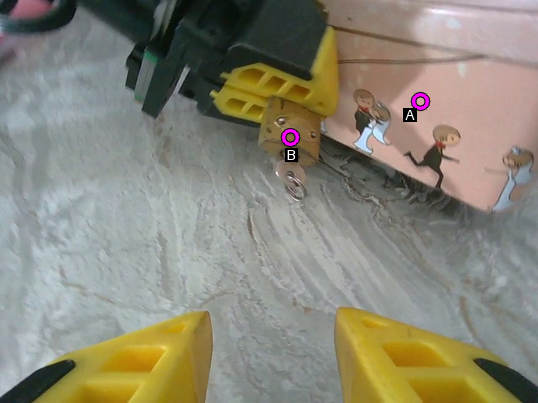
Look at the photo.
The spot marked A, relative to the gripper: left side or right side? right
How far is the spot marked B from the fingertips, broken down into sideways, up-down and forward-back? right 0.008m / up 0.034m / forward 0.078m
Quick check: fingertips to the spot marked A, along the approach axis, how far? 0.093m
